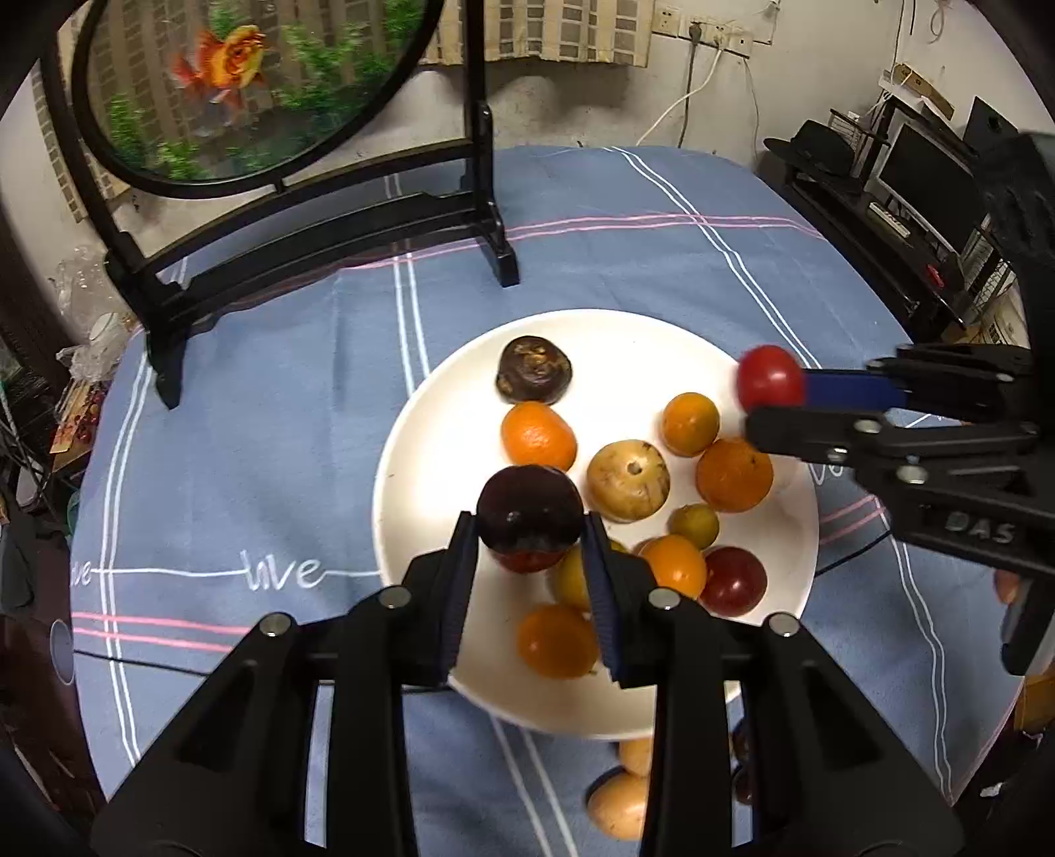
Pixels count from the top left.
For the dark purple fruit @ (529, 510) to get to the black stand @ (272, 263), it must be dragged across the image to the left.
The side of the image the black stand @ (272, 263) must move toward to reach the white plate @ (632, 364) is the right.
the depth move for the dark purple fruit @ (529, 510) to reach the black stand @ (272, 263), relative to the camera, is farther
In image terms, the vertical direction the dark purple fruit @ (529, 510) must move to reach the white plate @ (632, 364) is up.
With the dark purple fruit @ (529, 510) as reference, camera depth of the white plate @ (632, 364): farther.
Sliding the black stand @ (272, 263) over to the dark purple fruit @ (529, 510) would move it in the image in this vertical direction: down.
